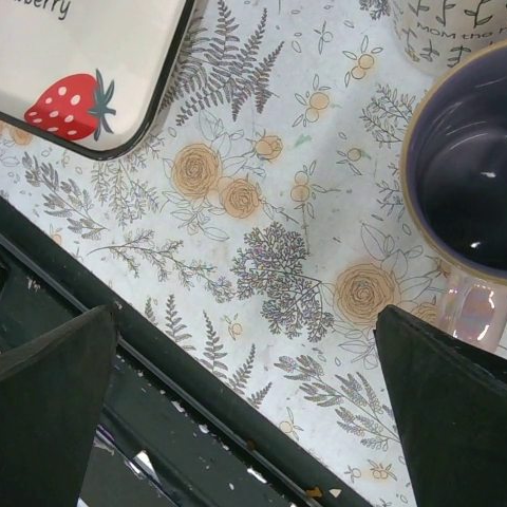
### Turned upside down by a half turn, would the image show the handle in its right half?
No.

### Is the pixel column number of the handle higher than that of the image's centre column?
Yes.

